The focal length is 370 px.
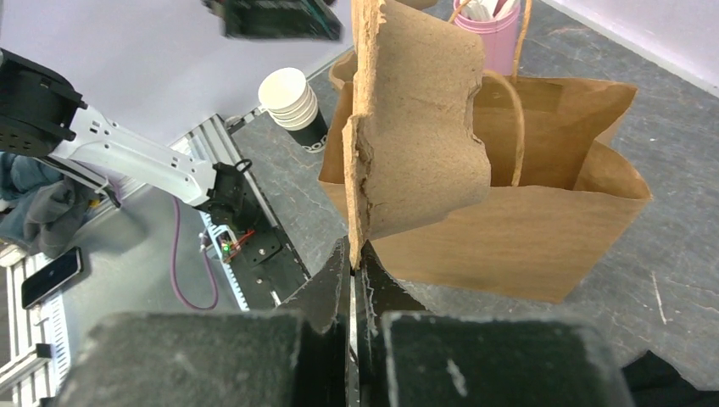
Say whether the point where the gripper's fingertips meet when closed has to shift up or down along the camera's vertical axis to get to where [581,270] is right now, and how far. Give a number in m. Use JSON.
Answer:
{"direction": "down", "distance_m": 0.054}

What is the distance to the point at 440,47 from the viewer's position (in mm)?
111

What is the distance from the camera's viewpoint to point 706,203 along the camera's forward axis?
0.519 metres

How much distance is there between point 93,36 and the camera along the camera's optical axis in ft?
2.063

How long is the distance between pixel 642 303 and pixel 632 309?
1.5cm

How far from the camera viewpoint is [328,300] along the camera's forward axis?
0.084 meters

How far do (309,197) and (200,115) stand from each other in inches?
14.77

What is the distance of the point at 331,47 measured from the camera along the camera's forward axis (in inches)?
35.08

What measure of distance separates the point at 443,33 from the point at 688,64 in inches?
29.43

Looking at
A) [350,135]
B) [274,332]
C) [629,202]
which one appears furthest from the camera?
[629,202]

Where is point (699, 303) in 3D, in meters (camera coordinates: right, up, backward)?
(0.443, -0.128, -0.472)

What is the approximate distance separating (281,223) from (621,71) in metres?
0.669

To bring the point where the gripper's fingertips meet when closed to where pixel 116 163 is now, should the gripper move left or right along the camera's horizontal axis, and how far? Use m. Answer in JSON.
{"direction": "left", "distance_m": 0.311}

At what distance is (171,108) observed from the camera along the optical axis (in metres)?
0.804

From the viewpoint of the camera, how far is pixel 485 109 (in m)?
0.372

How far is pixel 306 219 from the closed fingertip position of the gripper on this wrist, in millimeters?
542

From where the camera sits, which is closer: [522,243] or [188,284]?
[522,243]

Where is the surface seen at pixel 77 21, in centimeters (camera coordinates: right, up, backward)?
(-46.5, 30.4, -60.4)

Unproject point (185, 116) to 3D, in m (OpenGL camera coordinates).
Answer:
(-0.395, 0.202, -0.836)

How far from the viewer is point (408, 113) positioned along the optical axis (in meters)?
0.105

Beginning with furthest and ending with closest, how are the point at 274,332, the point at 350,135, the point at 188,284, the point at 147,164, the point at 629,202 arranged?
the point at 188,284, the point at 147,164, the point at 629,202, the point at 350,135, the point at 274,332

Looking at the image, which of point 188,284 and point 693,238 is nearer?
point 693,238

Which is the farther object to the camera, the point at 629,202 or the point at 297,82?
the point at 297,82

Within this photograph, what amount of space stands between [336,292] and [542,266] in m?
0.377

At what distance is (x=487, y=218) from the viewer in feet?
1.080

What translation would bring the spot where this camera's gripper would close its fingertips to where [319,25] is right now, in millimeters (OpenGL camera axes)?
(-27, 149, -120)

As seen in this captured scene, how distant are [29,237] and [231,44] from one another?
1.944 ft
